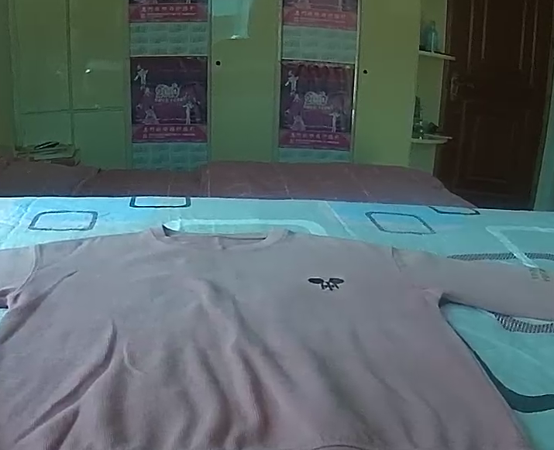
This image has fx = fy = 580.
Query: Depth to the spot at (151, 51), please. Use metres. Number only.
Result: 2.73
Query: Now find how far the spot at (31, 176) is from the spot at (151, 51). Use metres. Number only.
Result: 0.97
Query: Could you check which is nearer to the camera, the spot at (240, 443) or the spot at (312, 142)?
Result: spot at (240, 443)
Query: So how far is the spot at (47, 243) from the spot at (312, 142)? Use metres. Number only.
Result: 2.34
